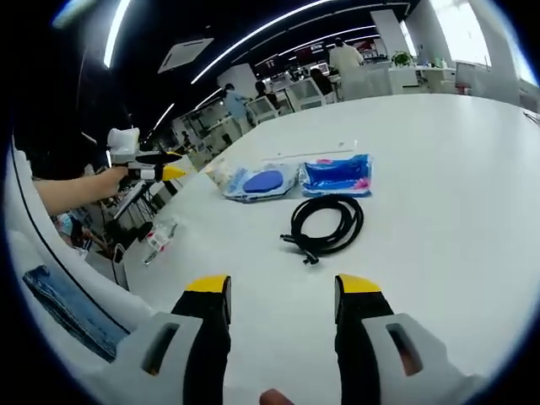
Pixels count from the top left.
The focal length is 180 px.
(1) What is the depth value of the oval packet at pixel (260, 182)?
A. 194 mm B. 418 mm C. 900 mm
Solution: B.
(2) Give me the range from the camera to the blue packet at pixel (336, 175).
A. 174 mm B. 97 mm C. 311 mm D. 54 mm
Solution: C.
(3) Between the cup at pixel (221, 173) and the spot at pixel (161, 296), which is nearer the lens?
A. the cup at pixel (221, 173) B. the spot at pixel (161, 296)
Solution: B.
(4) Is the separation between the spot at pixel (296, 227) and the camera under 100 mm?
A. Yes B. No
Solution: B.
(5) What is the distance between the camera and the spot at pixel (342, 272)?
A. 100 mm B. 184 mm
Solution: B.
